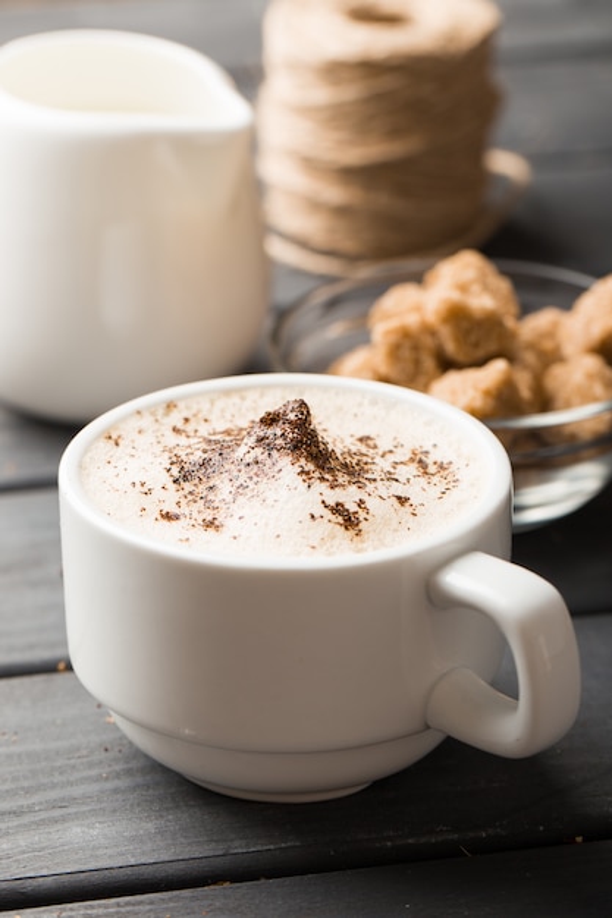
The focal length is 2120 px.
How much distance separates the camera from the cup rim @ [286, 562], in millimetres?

386

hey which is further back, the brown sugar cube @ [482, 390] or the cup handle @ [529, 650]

brown sugar cube

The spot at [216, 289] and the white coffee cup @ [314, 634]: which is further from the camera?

spot at [216, 289]

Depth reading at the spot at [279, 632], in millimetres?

390

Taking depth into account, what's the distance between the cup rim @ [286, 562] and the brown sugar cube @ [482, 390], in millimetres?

133

